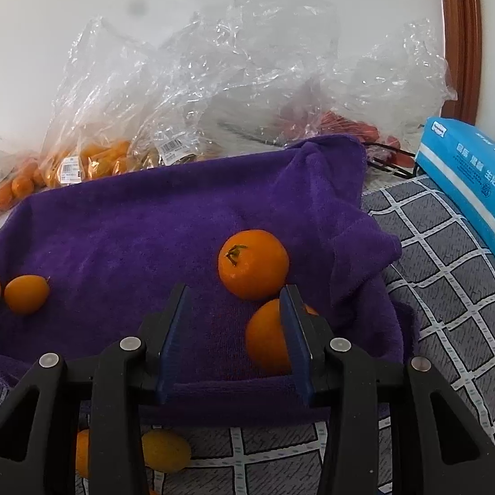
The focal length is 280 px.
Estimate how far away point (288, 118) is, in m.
0.271
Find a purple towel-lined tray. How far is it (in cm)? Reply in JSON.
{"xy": [113, 242], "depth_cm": 22.9}
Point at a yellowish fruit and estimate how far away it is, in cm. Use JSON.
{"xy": [26, 293], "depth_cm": 16.2}
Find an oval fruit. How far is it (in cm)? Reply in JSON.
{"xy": [253, 263], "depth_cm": 14.9}
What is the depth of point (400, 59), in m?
0.269
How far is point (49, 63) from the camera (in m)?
0.316
